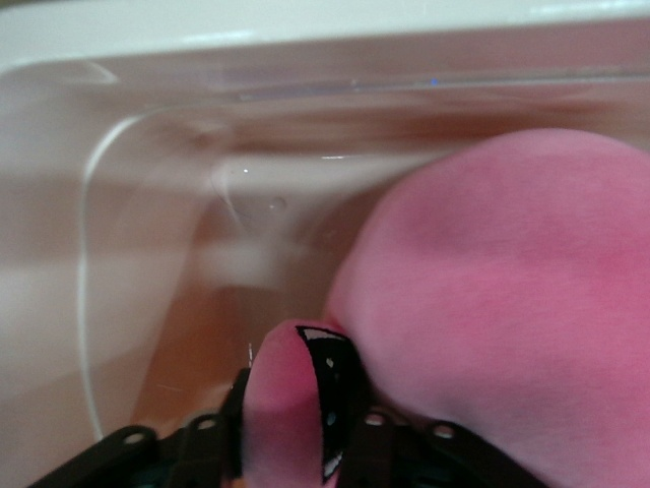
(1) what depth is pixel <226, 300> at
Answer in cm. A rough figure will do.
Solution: 24 cm or so.
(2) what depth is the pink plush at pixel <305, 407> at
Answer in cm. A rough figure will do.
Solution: 12 cm or so.
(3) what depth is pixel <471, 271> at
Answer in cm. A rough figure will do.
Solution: 13 cm or so.
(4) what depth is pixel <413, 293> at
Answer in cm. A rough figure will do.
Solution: 13 cm or so.
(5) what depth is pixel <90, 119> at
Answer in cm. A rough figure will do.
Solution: 12 cm or so.
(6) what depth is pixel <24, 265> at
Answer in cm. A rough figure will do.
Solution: 12 cm or so.
